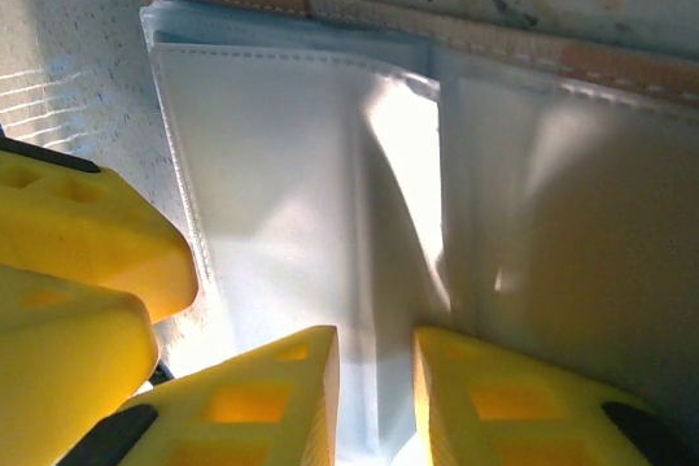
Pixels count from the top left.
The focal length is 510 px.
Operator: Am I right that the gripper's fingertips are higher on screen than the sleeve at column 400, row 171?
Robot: No.
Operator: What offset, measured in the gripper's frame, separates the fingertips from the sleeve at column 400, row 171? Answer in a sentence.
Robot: To touch the sleeve at column 400, row 171, the robot must shift its gripper 0.1in to the right, 1.4in up and 0.1in forward.
